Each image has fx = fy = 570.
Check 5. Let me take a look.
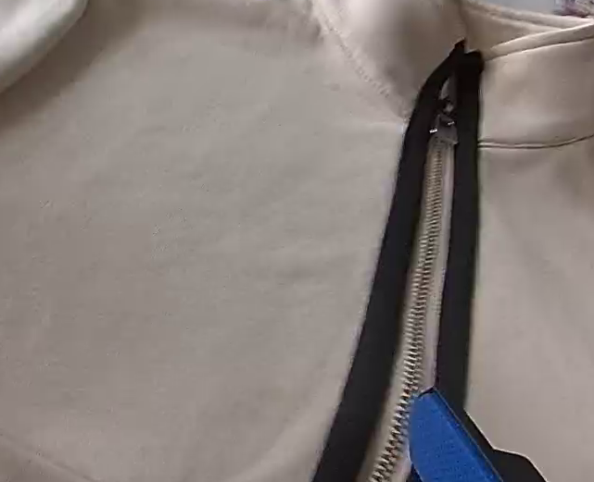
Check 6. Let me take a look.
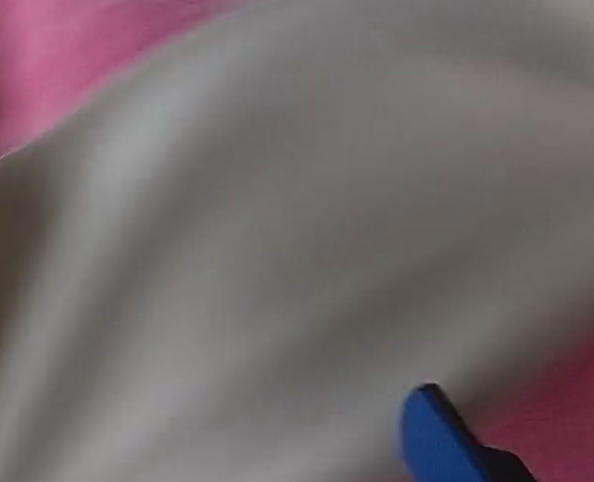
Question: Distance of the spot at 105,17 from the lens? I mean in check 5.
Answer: 25.5 cm

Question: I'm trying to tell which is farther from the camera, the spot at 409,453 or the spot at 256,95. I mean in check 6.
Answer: the spot at 256,95

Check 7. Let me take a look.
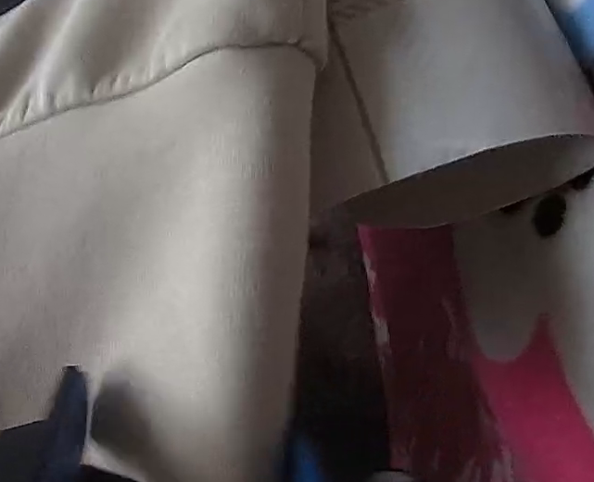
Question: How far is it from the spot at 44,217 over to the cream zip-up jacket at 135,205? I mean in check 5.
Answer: 3.3 cm

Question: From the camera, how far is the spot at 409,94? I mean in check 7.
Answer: 11.3 cm

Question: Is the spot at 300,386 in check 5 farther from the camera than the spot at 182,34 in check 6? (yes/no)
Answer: no

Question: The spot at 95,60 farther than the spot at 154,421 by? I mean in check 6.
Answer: 7.3 cm

